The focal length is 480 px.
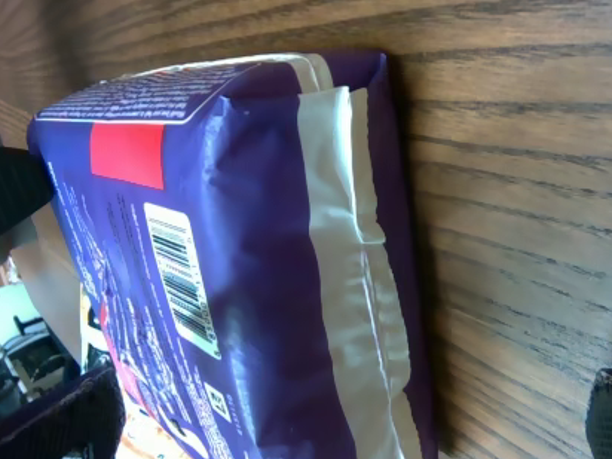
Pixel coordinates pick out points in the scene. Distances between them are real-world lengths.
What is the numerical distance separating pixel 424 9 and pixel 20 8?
292 millimetres

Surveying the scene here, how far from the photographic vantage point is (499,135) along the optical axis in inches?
3.78

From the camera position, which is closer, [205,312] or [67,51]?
[205,312]

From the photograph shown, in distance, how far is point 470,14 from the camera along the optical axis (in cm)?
9.1

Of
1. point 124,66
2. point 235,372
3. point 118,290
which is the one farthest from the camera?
point 124,66

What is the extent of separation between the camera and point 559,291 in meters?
0.099

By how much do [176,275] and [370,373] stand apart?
50 millimetres

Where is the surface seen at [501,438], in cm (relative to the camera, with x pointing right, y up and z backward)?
(5.4, -5.8, -13.0)

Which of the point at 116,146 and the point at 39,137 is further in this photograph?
the point at 39,137

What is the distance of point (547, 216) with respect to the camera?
0.310ft

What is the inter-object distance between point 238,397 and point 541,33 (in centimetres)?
9.5

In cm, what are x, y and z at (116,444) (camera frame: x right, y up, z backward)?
(-3.7, -4.2, -9.9)

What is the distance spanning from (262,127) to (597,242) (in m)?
0.068

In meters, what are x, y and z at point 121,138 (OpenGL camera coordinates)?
(-0.040, 0.020, -0.108)

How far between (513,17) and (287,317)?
0.239 feet

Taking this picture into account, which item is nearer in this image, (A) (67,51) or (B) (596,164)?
(B) (596,164)

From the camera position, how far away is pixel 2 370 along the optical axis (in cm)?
265.0

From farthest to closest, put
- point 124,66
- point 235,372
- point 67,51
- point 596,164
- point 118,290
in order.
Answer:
point 67,51
point 124,66
point 118,290
point 235,372
point 596,164

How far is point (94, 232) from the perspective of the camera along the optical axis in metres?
0.142

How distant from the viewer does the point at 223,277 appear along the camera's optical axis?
9.5 cm

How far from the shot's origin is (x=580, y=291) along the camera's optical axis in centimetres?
9.5

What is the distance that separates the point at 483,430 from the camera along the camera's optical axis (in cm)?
13.4

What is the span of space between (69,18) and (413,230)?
0.217m
